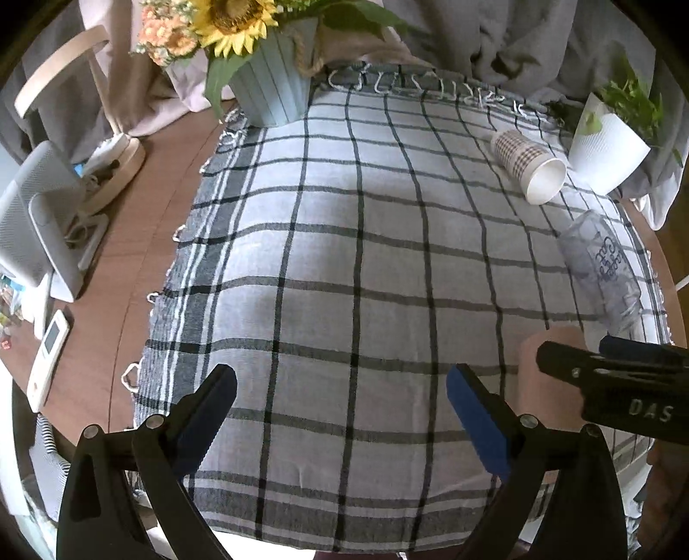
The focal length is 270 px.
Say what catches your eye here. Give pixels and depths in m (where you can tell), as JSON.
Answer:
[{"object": "paper cup", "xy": [530, 166], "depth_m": 0.208}, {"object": "checked cloth", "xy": [345, 259], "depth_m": 0.217}, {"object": "pink cup", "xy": [543, 388]}]

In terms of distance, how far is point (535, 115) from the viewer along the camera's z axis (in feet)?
1.057

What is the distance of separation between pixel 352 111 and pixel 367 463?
0.416 meters

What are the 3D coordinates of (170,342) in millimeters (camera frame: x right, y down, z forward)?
(-146, 43, 191)

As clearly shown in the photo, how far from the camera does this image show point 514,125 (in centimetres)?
32.7

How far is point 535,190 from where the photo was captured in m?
0.226

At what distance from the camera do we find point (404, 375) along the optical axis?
17.8cm

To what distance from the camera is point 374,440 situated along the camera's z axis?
0.160 metres

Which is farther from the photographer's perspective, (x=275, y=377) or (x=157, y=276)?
(x=157, y=276)

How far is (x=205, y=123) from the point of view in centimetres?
34.8

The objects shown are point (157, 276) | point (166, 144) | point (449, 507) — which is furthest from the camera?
point (166, 144)

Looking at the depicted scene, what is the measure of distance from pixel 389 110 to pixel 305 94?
4.98 inches

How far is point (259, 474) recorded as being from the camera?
0.150 metres

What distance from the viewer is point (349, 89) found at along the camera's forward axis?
350 millimetres

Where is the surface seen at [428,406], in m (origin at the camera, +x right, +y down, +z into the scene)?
(0.062, 0.081, 0.168)

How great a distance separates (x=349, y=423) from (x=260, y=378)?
72 mm

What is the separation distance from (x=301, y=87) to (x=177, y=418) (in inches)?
14.86

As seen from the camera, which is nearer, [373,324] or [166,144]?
[373,324]
